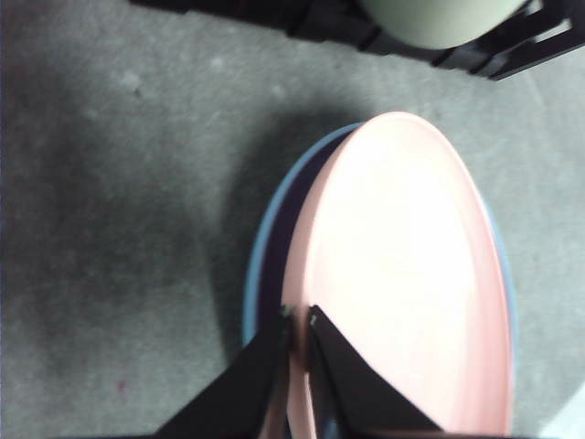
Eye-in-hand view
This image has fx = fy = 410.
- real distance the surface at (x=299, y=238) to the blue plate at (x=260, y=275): 3.9 centimetres
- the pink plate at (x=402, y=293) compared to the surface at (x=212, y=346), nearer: The surface at (x=212, y=346)
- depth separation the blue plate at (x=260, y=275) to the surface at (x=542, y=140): 24.7 centimetres
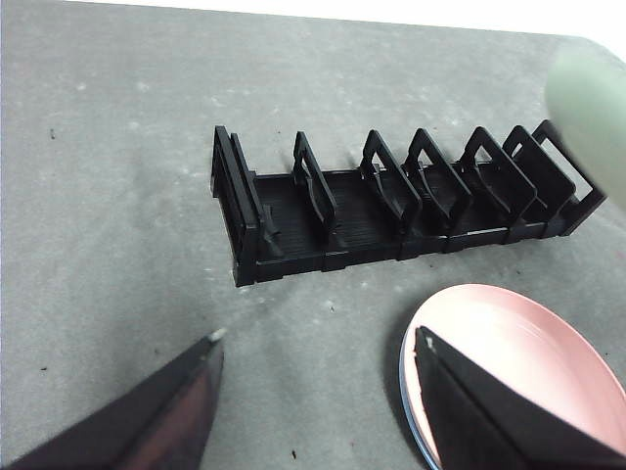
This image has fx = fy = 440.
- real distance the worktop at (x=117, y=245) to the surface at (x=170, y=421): 32.5 centimetres
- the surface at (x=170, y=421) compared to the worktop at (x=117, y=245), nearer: The surface at (x=170, y=421)
